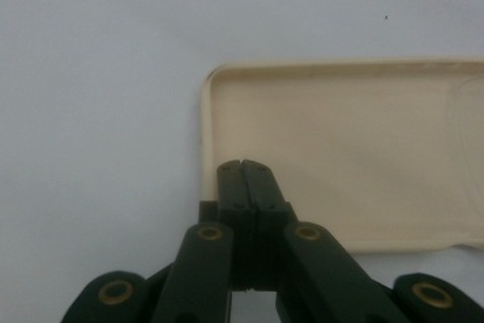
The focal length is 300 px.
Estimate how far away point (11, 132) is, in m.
0.133
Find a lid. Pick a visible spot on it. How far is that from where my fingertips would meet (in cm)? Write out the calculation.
Where the fingertips would meet: at (237, 180), depth ≈ 11.2 cm
Lid: at (374, 134), depth ≈ 13.0 cm
Ahead = object depth - fingertip depth = 13.0 - 11.2 = 1.8 cm
Right of the fingertips ≈ 6.2 cm
Down from the fingertips ≈ -1.9 cm
Straight-line distance = √(ahead² + right² + down²) = √(1.8² + 6.2² + (-1.9)²) = 6.7 cm
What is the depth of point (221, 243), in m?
0.062
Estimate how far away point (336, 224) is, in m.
0.120
